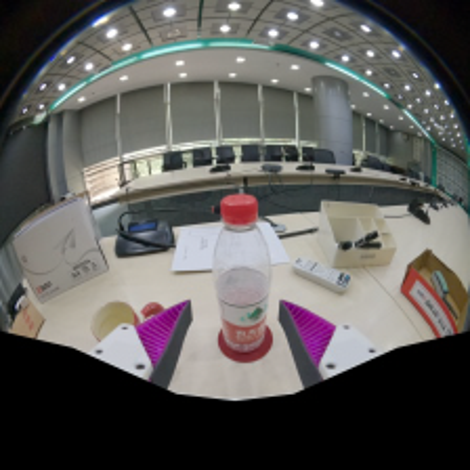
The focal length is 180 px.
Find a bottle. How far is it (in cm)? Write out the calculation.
Position in the image: (242, 275)
Opposite edges: (215, 272), (269, 272)
Apparent size = 269 − 215 = 54 px
Actual size ≈ 5.4 cm
Distance = focal length × actual size ÷ apparent size = 180 × 5.4 ÷ 54 = 18.0 cm
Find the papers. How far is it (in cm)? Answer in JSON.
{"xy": [194, 246], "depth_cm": 50.2}
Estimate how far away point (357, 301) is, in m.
0.302
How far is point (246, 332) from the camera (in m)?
0.204
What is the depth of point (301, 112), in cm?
484.1
